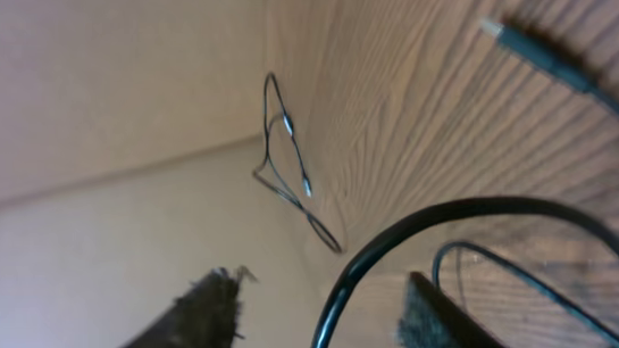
| Cam-frame fingertip up/down to face the silver-tipped plug @ 491,27 | Up. |
| sideways alignment to the silver-tipped plug @ 491,27 | 0.07 meters to the right. |
| the silver-tipped plug @ 491,27 offset from the gripper tips along pointing direction | 0.10 meters. |
